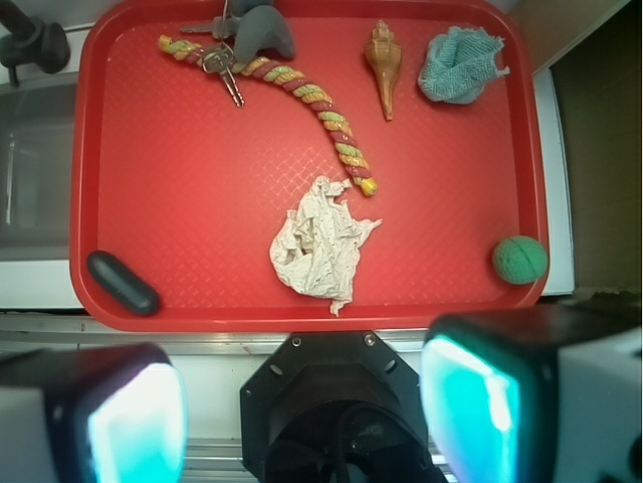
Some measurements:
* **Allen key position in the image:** can't see any Allen key
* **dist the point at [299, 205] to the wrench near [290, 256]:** wrench not visible
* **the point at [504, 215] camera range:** 290 millimeters
